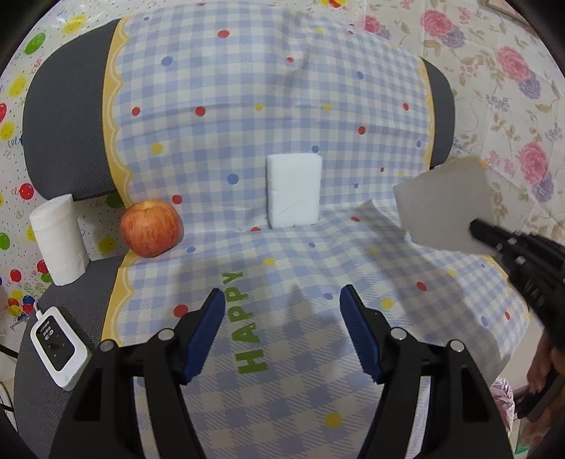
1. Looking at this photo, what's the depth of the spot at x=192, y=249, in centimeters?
around 25.8 centimeters
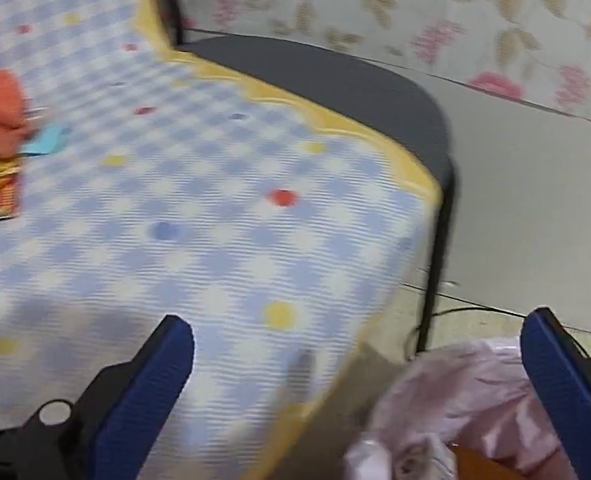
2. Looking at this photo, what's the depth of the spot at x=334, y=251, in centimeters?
around 24.4 centimeters
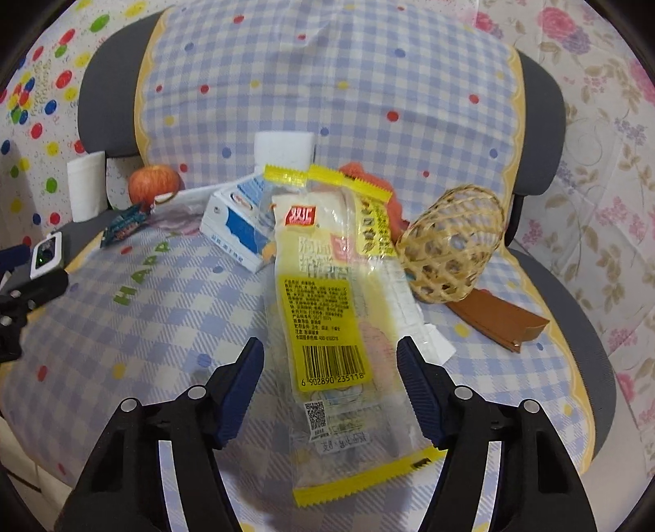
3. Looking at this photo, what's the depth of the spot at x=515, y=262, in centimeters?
around 28.8 centimeters
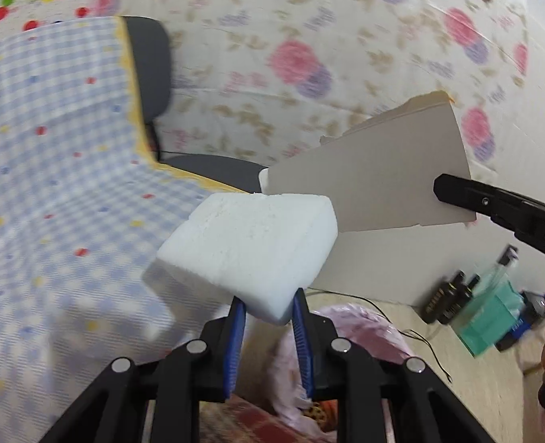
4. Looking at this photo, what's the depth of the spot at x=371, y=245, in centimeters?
around 69.2 centimeters
